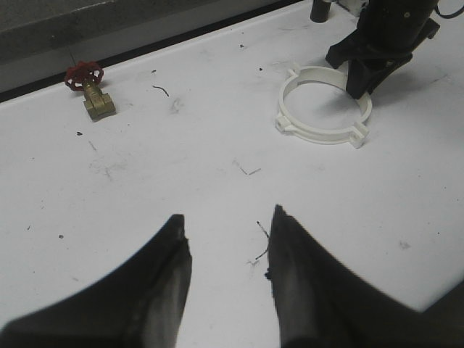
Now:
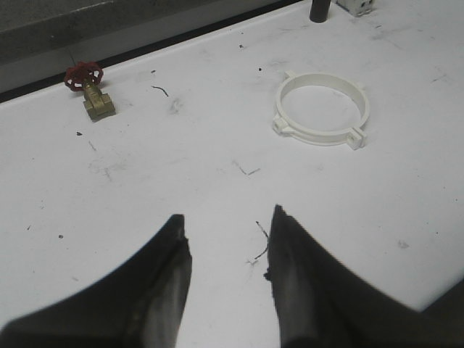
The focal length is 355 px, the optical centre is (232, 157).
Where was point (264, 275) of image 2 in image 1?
[265, 275]
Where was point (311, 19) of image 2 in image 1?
[312, 19]
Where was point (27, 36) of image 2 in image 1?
[27, 36]
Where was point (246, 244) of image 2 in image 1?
[246, 244]
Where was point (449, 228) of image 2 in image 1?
[451, 228]
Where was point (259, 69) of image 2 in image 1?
[260, 69]
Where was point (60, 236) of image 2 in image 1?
[60, 236]
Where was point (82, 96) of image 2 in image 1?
[82, 96]
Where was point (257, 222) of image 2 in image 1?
[257, 222]
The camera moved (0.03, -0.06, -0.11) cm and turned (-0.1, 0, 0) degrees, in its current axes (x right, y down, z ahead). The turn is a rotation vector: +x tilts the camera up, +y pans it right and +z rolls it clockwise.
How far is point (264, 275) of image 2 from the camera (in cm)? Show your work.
Same point in image 1: (265, 275)
Lens distortion: small
Without the rotation = (265, 275) rotated by (0.1, 0, 0) degrees = (265, 274)
Shift in x = 265 - 264 = 1 px, too small to triangulate
Depth by eye ≈ 34.3 cm
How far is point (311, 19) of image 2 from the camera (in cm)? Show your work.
Same point in image 1: (312, 19)
Lens distortion: small
Without the rotation = (312, 19) rotated by (0.1, 0, 0) degrees = (312, 18)
Shift in x = 312 - 311 = 1 px, too small to triangulate
Depth by eye ≈ 61.8 cm
